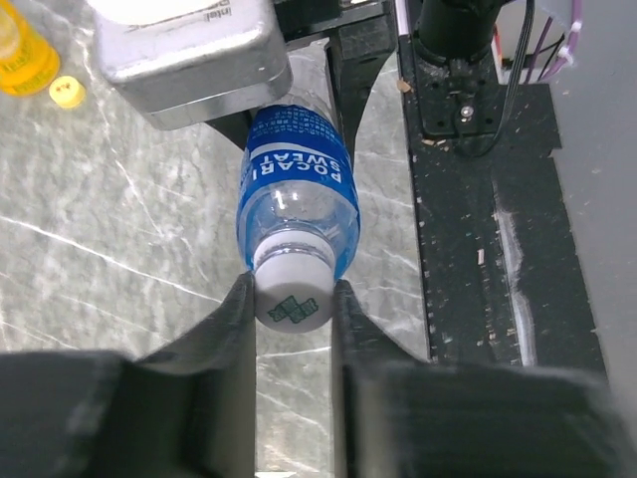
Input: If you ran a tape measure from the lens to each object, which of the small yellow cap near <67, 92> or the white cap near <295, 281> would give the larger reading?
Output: The small yellow cap
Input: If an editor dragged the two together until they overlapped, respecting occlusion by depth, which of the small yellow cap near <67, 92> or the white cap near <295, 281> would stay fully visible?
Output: The white cap
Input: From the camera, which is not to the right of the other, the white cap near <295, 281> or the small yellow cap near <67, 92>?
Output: The small yellow cap
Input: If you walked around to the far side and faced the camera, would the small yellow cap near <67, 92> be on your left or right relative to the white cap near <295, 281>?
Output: Right
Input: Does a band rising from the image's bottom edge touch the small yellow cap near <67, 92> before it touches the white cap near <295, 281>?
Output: No
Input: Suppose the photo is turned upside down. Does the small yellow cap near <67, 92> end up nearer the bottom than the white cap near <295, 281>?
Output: Yes
